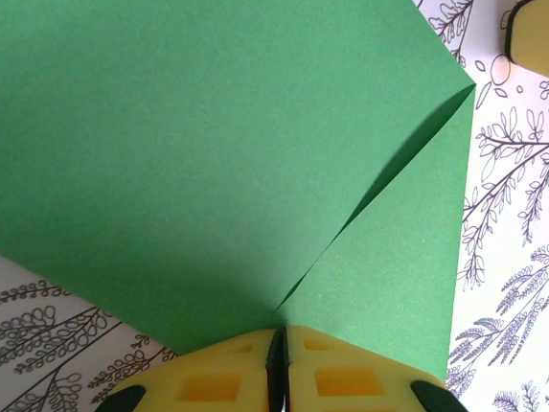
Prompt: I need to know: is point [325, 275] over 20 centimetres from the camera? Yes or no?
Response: No

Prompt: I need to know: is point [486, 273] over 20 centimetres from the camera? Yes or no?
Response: No

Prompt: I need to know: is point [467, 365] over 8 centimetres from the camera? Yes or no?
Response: Yes

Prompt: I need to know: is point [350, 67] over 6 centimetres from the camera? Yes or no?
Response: Yes

